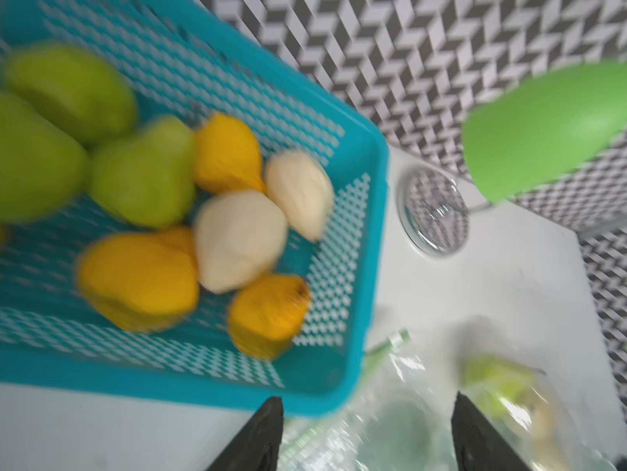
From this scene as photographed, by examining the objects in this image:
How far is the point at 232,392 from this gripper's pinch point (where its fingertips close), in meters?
0.104

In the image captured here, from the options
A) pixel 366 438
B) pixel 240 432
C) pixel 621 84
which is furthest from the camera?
pixel 366 438

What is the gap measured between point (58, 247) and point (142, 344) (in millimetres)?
114

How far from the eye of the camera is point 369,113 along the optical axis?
415 millimetres

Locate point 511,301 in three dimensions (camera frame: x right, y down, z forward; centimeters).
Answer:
(39.5, 12.2, 47.7)

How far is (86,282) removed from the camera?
0.641 feet

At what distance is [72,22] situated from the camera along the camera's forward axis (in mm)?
244

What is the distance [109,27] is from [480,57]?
39.2 centimetres

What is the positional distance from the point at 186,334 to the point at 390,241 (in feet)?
0.952

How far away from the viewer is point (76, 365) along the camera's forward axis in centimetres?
14.8

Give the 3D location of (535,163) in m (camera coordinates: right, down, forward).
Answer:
(0.176, -0.053, 0.191)

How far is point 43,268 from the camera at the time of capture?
23.8cm

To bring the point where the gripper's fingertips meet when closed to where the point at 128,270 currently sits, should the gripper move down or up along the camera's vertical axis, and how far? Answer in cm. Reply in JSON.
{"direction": "up", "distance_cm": 3.1}

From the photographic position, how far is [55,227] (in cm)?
24.9

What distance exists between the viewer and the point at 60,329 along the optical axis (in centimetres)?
19.1

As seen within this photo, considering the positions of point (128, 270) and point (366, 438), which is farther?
point (366, 438)

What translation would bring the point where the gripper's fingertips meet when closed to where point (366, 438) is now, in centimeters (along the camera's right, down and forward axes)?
(5.0, 16.5, 19.7)

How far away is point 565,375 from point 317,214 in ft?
2.029

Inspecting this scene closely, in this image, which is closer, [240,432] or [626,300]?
[240,432]

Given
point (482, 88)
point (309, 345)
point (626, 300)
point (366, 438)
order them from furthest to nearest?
point (626, 300), point (482, 88), point (366, 438), point (309, 345)

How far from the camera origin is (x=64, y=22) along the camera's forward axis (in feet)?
0.797

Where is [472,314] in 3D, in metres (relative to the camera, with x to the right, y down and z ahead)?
(0.278, 0.129, 0.424)

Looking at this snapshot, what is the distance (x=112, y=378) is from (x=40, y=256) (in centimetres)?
15.2

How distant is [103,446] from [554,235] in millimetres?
913

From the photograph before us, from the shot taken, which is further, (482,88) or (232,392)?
(482,88)

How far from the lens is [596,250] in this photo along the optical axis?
24.35 inches

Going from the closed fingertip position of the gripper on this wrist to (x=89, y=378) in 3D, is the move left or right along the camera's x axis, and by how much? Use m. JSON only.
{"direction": "left", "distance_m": 0.125}
